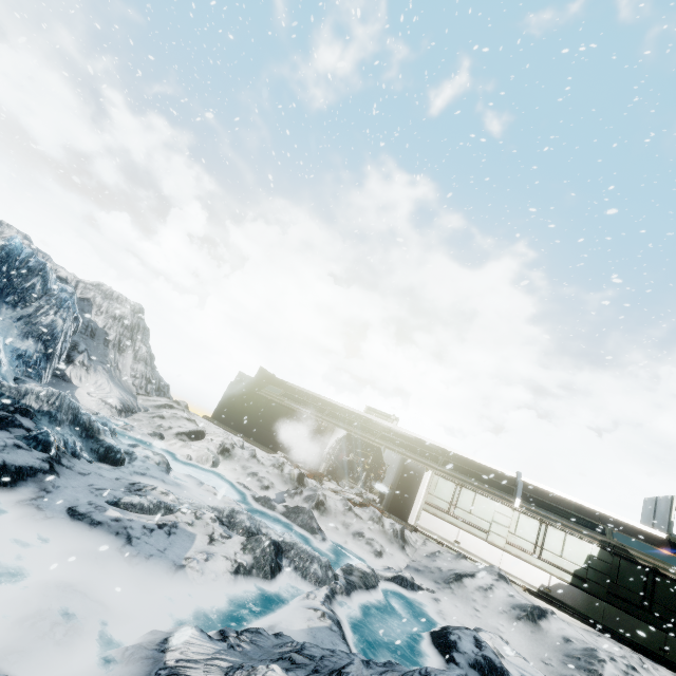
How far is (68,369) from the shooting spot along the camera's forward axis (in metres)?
15.5

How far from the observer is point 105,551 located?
5.12m

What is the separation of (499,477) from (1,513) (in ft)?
62.8

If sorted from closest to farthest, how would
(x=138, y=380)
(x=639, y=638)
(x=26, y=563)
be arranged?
(x=26, y=563)
(x=639, y=638)
(x=138, y=380)

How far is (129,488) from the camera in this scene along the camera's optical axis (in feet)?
23.9

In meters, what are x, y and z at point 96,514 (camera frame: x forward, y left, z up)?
(5.71, 4.08, -2.99)

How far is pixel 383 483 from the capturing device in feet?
55.6

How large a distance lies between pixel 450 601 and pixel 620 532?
377 inches

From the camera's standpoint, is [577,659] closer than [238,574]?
No

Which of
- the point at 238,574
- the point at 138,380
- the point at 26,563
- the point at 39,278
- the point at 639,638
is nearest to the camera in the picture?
the point at 26,563

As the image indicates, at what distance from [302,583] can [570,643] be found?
8540mm

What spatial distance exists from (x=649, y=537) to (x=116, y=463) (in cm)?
2139

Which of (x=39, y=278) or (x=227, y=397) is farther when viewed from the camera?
(x=227, y=397)

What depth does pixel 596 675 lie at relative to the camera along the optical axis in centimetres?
856

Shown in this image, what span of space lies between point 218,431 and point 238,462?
4.28 meters

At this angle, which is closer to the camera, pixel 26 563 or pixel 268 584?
pixel 26 563

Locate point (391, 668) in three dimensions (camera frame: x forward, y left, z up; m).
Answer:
(3.40, -0.54, -3.32)

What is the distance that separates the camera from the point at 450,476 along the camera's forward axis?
1675 cm

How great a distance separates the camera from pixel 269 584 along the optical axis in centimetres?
650

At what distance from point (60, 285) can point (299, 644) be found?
2134 centimetres

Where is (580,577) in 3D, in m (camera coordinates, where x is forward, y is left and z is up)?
(13.41, -9.62, -9.49)

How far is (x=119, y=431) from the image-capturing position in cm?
1278

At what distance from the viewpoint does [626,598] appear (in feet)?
41.8
